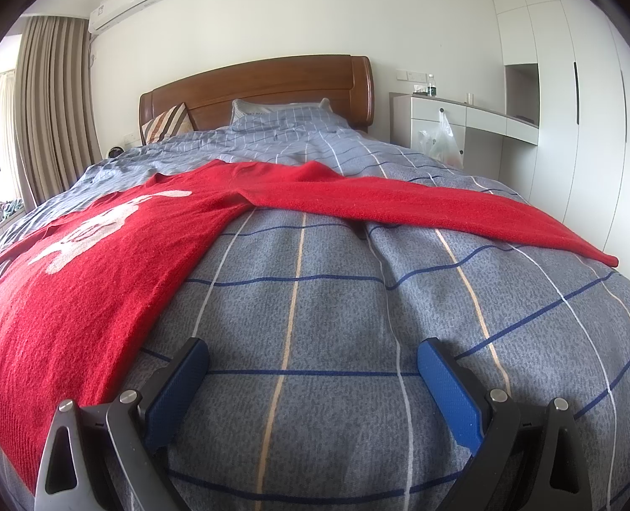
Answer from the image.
How far from the spot at (517, 201) is the red sweater at (99, 270)? Answer in inches.
13.7 inches
Where along the depth axis is the spot at (517, 201), counting from the camera? Answer in inches.
7.3 inches
Estimate how far from the lens the red sweater at (99, 270) is. Answer in inches.
5.1 inches
Give the depth of the spot at (416, 277) relative to the camera. Answer in inches.
4.8 inches
Compare the depth of the spot at (144, 268) and the spot at (515, 149); which is closer to the camera?
the spot at (144, 268)
Assess if the spot at (228, 240) is at a larger distance from the camera than the spot at (141, 105). Answer yes or no.
no
What distance is the spot at (209, 135) from the camera at? Answer in inches.
48.4 inches
